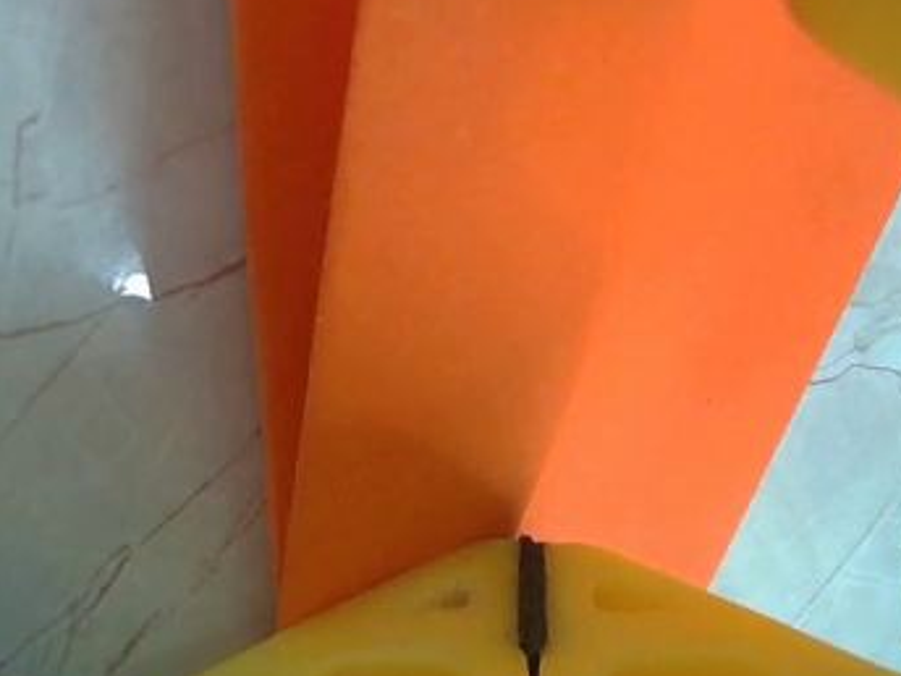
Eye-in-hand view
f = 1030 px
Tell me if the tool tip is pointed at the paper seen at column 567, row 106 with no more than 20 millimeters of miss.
no

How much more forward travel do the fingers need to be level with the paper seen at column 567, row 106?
0.009 meters

